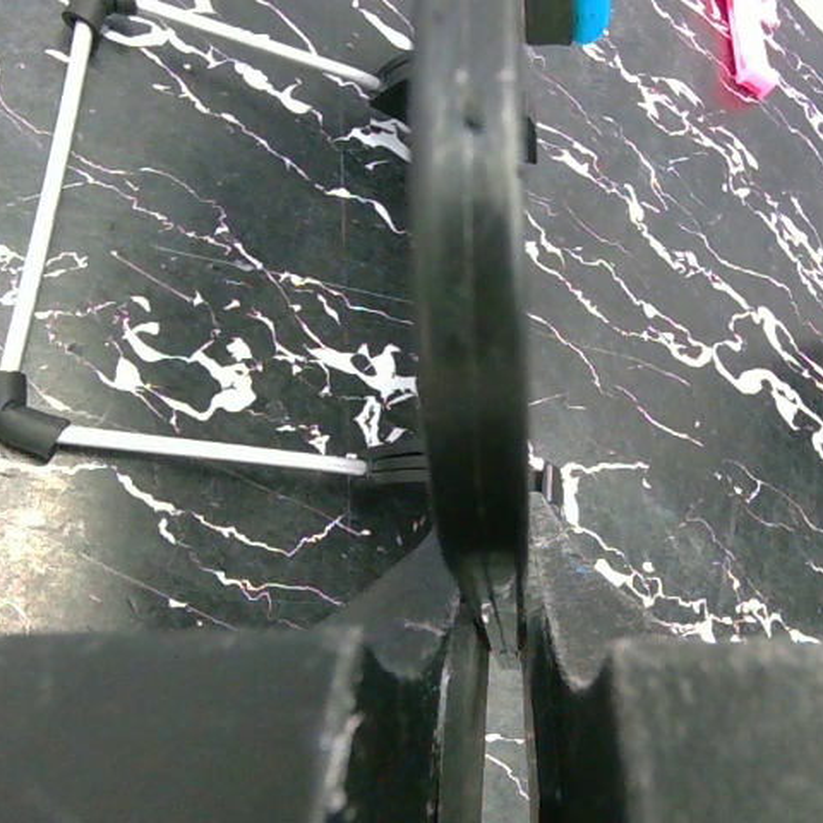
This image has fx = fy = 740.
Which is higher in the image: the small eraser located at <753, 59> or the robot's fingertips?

the small eraser located at <753, 59>

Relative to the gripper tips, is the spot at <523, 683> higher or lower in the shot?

lower

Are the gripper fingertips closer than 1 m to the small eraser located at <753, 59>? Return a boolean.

true

